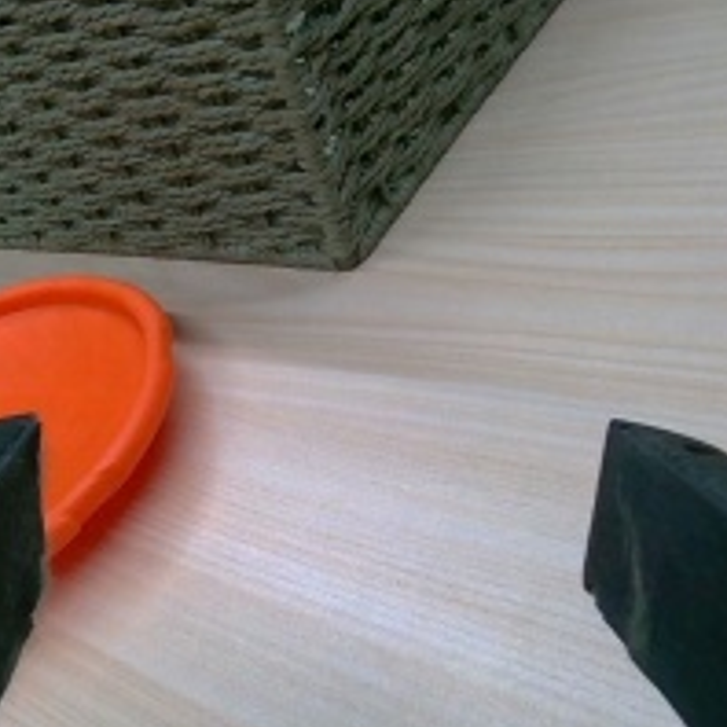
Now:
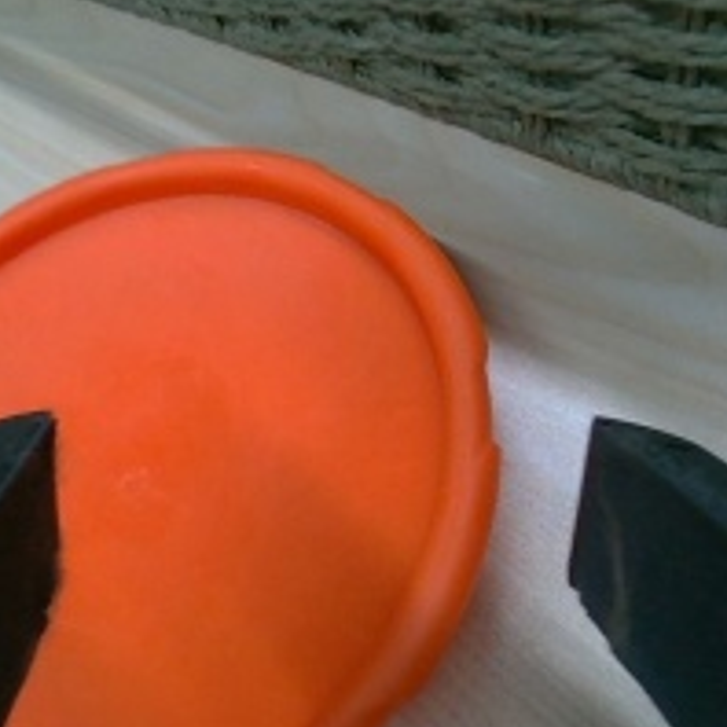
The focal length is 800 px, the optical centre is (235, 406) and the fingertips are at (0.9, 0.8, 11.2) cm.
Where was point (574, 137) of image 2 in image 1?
[224, 241]
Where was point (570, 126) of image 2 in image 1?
[219, 235]
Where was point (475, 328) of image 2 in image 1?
[168, 334]
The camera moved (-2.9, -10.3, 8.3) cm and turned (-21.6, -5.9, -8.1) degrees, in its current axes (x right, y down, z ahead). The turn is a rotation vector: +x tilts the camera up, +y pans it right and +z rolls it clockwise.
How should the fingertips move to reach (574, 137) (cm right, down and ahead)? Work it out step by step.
In image 1: (224, 241)
Lens distortion: small
Without the rotation = (224, 241) rotated by (21.6, 5.9, 8.1) degrees = (364, -113)
Parallax in y = -113 − 137 = -250 px
Pixels from centre = -113 − 406 = -519 px
Depth = (focal length × move down − pixels from centre × move ahead) ÷ parallax = (800 × (-10.3) − (-519) × 8.3) ÷ (-250) = (-8240 − (-4307.7)) ÷ (-250) = -3932.3 ÷ (-250) = 15.7 cm
Right of the camera = (x − centre x) × depth ÷ focal length = (574 − 235) × 15.7 ÷ 800 = 6.7 cm
Down from the camera = (y − centre y) × depth ÷ focal length = (137 − 406) × 15.7 ÷ 800 = -5.3 cm
From the fingertips = (right, down, depth) − fingertips = (6.7, -5.3, 15.7) − (0.9, 0.8, 11.2) = (5.8, -6.1, 4.5) cm
Would closing now pinch that exact spot? no
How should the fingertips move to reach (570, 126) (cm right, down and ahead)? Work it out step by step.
In image 1: (219, 235)
Lens distortion: small
Without the rotation = (219, 235) rotated by (21.6, 5.9, 8.1) degrees = (360, -122)
Parallax in y = -122 − 126 = -248 px
Pixels from centre = -122 − 406 = -528 px
Depth = (focal length × move down − pixels from centre × move ahead) ÷ parallax = (800 × (-10.3) − (-528) × 8.3) ÷ (-248) = (-8240 − (-4382.4)) ÷ (-248) = -3857.6 ÷ (-248) = 15.6 cm
Right of the camera = (x − centre x) × depth ÷ focal length = (570 − 235) × 15.6 ÷ 800 = 6.5 cm
Down from the camera = (y − centre y) × depth ÷ focal length = (126 − 406) × 15.6 ÷ 800 = -5.5 cm
From the fingertips = (right, down, depth) − fingertips = (6.5, -5.5, 15.6) − (0.9, 0.8, 11.2) = (5.6, -6.3, 4.4) cm
Would closing now pinch that exact spot? no
